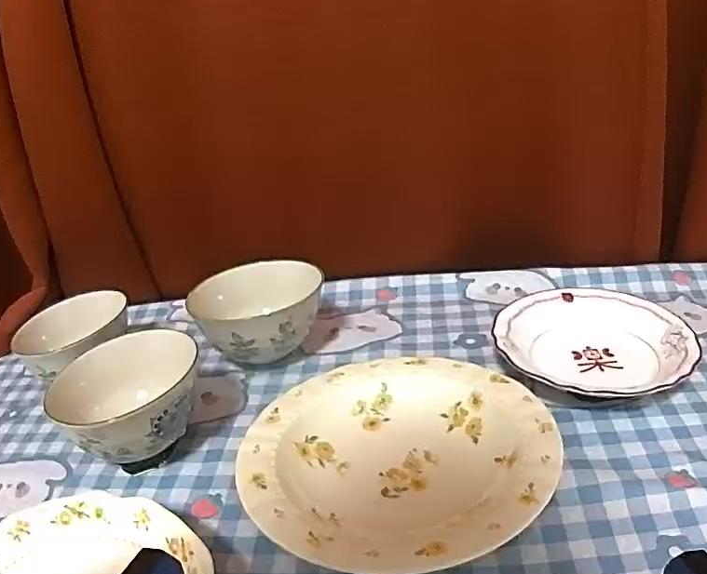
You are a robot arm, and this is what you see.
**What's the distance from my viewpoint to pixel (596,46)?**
About 0.510 meters

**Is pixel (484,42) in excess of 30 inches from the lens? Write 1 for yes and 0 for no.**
0

